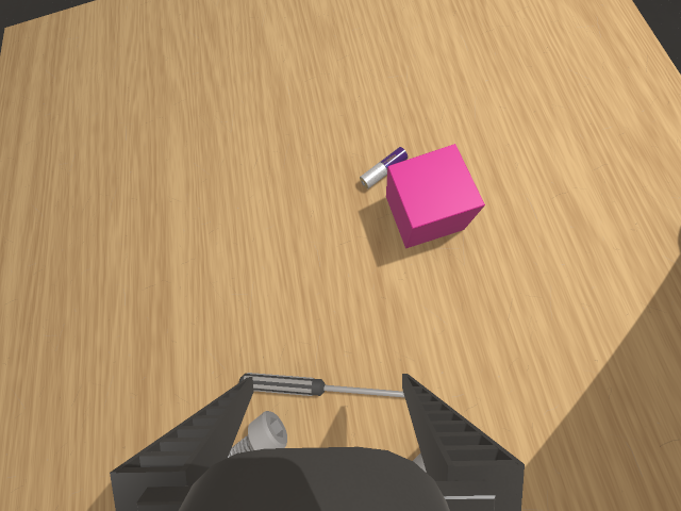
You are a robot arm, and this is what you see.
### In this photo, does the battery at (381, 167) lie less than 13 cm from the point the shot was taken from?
no

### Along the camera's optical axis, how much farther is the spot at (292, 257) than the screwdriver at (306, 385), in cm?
4.4 cm.

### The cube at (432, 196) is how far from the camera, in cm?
It's about 22.1 cm away.

